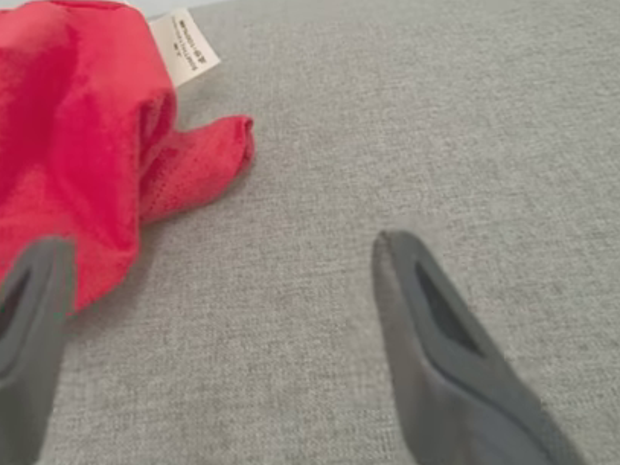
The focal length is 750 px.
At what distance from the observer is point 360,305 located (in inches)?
7.86

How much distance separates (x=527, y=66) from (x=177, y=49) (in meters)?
0.131

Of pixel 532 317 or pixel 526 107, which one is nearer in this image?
pixel 532 317

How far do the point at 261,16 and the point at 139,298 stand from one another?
0.690ft

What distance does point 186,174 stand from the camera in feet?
0.752

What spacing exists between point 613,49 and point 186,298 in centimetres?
18.7

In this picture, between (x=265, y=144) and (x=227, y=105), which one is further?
(x=227, y=105)

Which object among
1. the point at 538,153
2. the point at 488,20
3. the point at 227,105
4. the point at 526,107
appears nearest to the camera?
the point at 538,153

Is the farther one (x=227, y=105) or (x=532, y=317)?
(x=227, y=105)

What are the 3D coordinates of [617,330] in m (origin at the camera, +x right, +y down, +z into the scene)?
(0.074, 0.023, 0.183)

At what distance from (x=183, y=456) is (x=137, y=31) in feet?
0.454

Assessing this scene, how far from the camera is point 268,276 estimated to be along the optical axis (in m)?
0.211

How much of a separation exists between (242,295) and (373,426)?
0.055 meters

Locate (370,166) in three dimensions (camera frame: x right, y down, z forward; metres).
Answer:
(0.020, -0.022, 0.245)

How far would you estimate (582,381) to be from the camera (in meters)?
0.174

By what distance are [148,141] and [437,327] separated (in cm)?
14.2

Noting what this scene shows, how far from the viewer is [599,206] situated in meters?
0.216

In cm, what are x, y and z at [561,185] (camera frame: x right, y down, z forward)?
(7.4, -1.4, 22.5)

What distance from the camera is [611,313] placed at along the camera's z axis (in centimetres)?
18.7

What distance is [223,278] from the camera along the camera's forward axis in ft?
0.702

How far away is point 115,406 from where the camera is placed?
0.185 metres

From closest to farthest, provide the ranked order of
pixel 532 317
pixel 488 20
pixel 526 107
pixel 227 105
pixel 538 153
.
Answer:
pixel 532 317
pixel 538 153
pixel 526 107
pixel 227 105
pixel 488 20

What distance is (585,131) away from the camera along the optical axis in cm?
24.4
